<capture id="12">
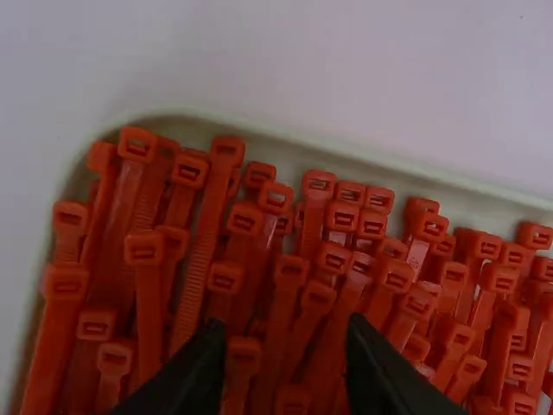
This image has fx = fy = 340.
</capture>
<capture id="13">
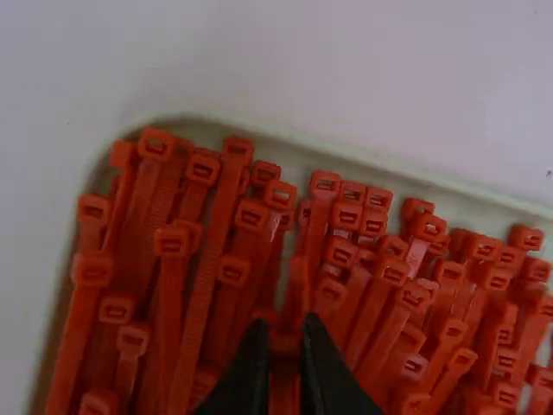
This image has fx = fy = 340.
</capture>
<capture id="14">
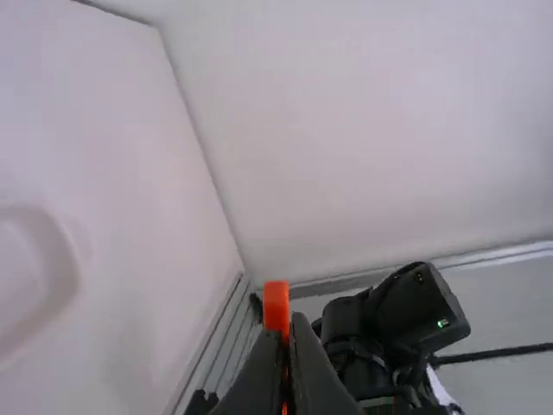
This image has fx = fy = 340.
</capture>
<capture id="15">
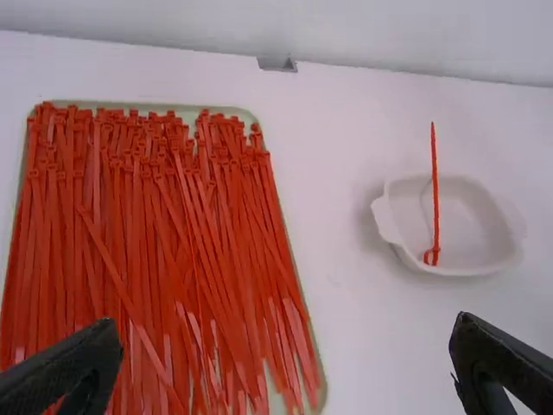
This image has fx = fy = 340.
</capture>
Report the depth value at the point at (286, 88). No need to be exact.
52 centimeters
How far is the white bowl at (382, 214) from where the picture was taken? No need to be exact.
39 centimeters
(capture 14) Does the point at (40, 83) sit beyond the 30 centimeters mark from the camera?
yes
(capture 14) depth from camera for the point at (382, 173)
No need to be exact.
87 centimeters
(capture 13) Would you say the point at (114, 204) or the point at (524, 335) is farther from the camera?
the point at (524, 335)
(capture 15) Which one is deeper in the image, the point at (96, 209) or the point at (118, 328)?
the point at (96, 209)
